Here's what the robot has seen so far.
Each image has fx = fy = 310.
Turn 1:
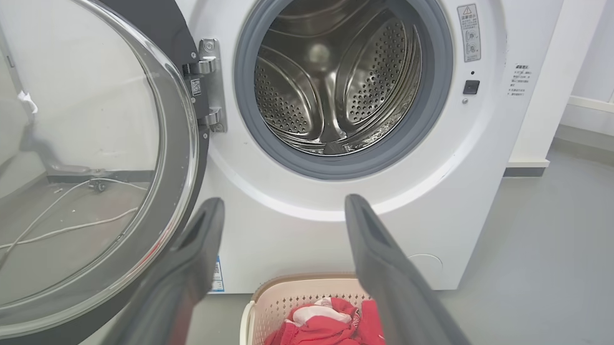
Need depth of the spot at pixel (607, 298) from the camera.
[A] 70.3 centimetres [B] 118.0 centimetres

A

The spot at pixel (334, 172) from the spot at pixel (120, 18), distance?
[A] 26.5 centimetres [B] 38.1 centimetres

B

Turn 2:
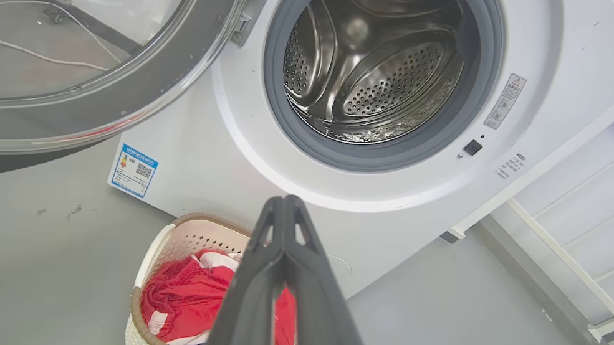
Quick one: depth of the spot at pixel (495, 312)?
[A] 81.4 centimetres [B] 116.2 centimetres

B

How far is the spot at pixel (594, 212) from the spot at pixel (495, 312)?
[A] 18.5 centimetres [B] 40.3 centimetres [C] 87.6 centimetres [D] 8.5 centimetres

C

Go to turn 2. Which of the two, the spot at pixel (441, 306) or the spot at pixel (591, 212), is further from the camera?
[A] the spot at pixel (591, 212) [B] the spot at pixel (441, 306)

A

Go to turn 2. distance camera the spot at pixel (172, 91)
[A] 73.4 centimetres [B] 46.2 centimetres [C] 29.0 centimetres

C

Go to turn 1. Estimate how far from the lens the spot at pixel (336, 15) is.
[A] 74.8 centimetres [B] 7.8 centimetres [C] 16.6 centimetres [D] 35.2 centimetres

A

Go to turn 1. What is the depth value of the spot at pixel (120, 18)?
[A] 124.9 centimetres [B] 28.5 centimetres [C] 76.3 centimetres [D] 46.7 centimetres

B

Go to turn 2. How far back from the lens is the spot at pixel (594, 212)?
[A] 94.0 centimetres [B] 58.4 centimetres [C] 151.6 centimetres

C

